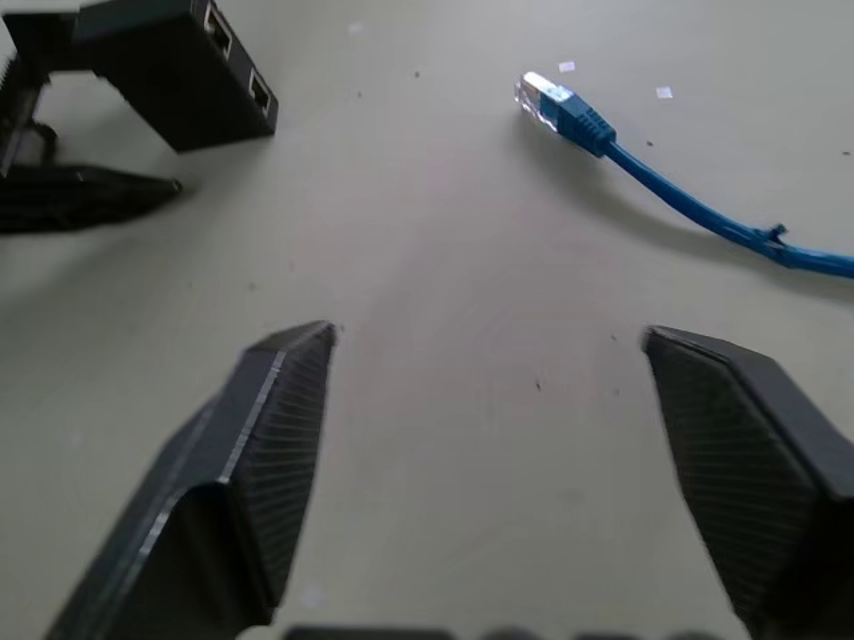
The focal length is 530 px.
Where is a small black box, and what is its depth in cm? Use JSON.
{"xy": [174, 56], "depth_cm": 18.6}
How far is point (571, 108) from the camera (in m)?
0.171
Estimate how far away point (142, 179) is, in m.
0.205
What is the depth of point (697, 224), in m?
0.153
